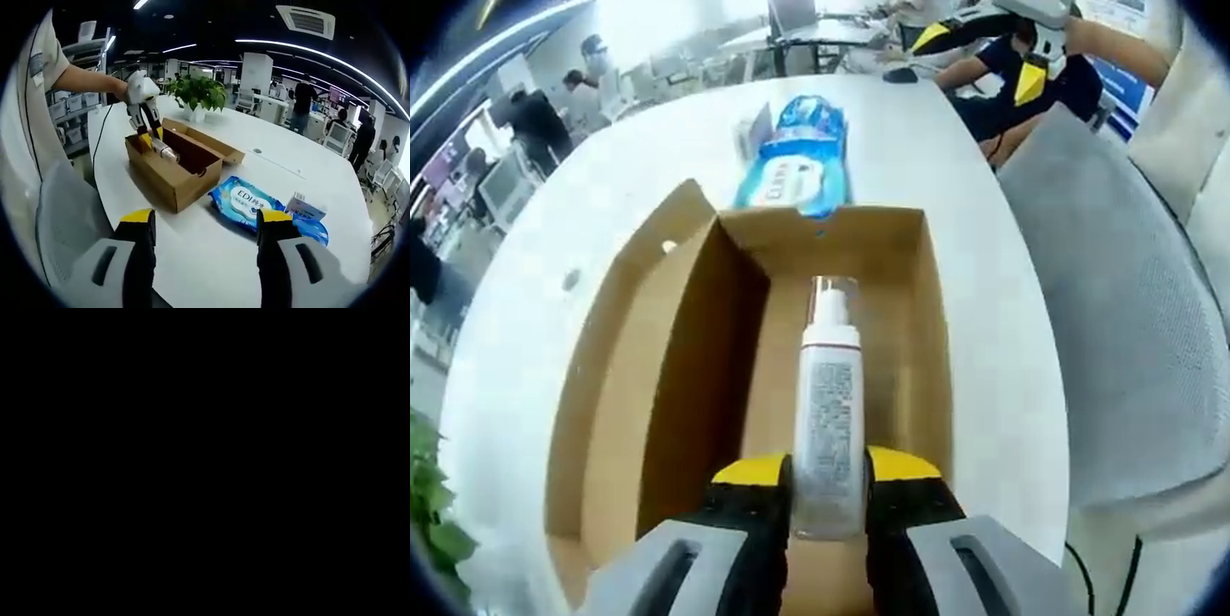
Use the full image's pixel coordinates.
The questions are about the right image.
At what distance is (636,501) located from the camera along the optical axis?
0.367 feet

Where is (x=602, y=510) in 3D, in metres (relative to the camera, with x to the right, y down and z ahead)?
(-0.157, 0.141, 0.134)

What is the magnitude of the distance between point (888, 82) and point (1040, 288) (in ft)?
2.106

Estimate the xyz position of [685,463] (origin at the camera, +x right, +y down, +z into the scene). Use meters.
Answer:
(-0.086, 0.096, 0.157)

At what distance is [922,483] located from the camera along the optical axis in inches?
2.97

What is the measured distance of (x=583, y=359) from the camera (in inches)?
8.66

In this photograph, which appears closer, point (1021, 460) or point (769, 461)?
point (769, 461)

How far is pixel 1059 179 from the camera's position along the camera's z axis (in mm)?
256

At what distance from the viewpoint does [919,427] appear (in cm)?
18.3

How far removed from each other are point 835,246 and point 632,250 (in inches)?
8.18

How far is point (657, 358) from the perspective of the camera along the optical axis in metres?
0.158

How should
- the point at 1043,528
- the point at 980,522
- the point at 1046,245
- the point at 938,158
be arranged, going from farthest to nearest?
the point at 938,158, the point at 1046,245, the point at 1043,528, the point at 980,522

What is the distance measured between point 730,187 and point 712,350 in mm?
266

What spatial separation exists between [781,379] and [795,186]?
201 mm

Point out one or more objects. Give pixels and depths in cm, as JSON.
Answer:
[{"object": "white pump bottle", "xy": [828, 414], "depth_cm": 11.3}, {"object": "open shoe box", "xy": [692, 335], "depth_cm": 18.0}]

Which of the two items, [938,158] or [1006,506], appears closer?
[1006,506]

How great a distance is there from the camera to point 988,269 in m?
0.273

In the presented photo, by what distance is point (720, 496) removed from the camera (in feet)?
0.236
